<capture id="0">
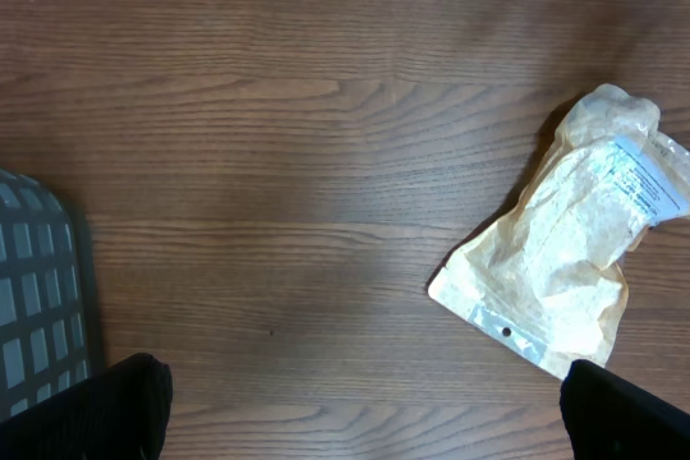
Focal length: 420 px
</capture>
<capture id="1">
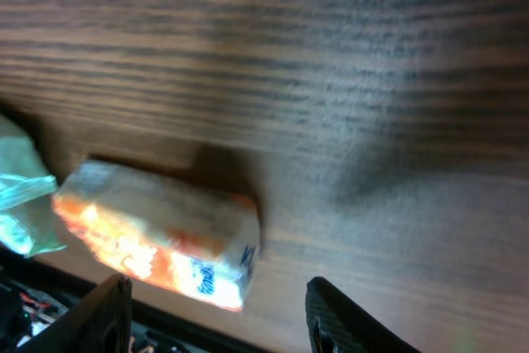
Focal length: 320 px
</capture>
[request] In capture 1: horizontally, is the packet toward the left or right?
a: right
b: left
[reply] b
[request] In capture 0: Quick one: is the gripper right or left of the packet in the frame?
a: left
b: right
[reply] a
